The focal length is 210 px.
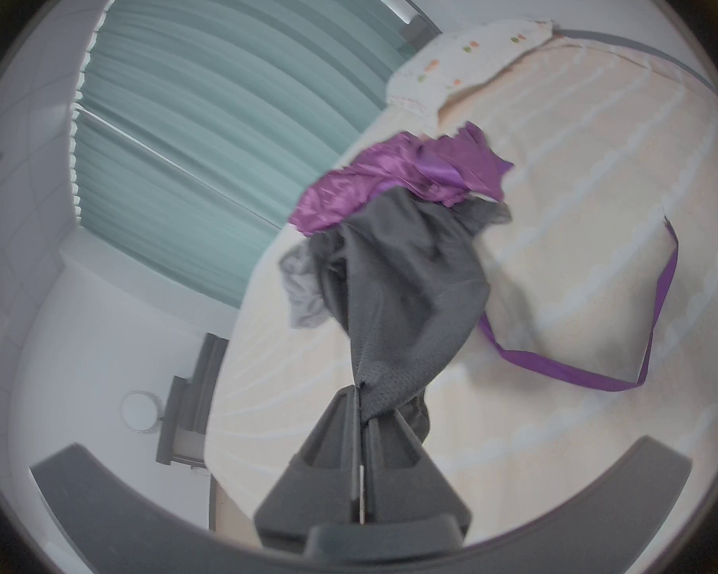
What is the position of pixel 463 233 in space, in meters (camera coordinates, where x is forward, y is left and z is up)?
(0.201, -0.112, 0.056)

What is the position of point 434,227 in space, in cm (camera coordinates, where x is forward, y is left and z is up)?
(21.3, -8.2, 6.5)

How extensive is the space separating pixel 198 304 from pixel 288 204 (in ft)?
6.223

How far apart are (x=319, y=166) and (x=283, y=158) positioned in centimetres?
26.1

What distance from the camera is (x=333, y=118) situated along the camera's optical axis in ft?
3.490

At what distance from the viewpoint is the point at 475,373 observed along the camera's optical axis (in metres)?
0.160

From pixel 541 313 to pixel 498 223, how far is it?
11.0 cm

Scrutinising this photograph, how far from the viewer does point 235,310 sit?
8.431 feet

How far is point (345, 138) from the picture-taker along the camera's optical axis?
116.8 centimetres

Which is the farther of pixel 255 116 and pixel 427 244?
pixel 255 116

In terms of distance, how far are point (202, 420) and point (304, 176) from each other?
265.9 centimetres

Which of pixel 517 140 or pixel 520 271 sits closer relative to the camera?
pixel 520 271

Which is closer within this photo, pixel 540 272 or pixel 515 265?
pixel 540 272

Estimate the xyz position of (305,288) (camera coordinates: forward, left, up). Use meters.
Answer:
(0.355, 0.094, -0.004)

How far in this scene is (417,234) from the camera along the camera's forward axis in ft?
0.668

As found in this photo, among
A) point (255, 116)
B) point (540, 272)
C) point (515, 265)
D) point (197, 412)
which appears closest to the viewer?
point (540, 272)

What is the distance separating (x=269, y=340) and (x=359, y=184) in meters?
0.509

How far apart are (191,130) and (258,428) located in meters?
1.779

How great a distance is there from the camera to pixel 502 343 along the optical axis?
15.4cm

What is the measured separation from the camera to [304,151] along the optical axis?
3.961 feet

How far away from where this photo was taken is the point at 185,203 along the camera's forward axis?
1363 mm

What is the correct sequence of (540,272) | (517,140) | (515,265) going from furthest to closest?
(517,140) → (515,265) → (540,272)

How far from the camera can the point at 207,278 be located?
83.03 inches
